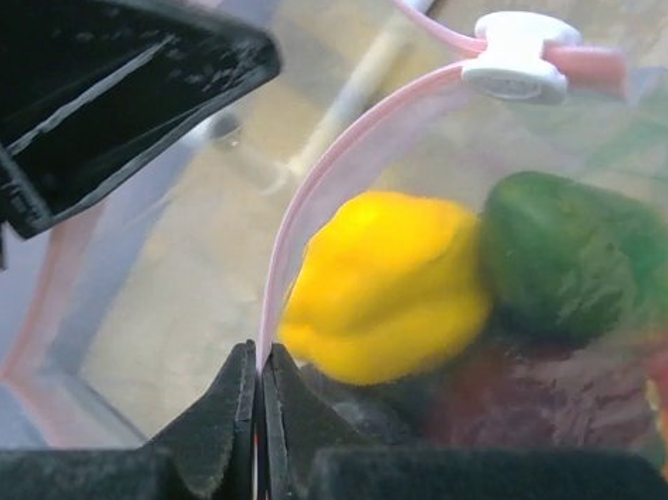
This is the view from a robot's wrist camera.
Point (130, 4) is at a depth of 142 millimetres.
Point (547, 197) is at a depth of 224 millimetres.
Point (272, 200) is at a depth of 575 millimetres.
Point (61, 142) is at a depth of 149 millimetres.
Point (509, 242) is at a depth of 227 millimetres.
